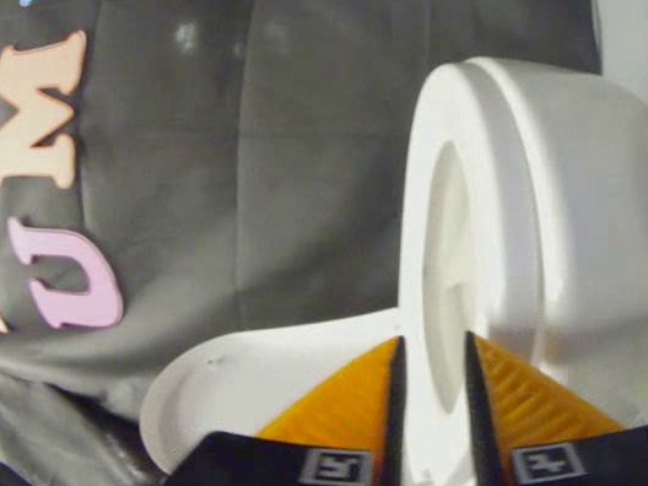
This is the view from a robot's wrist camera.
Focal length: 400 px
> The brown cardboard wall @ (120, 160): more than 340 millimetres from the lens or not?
not visible
> What is the direct line distance between the spot at pixel (395, 217) and the black cloth wall @ (320, 70), in mm?
325
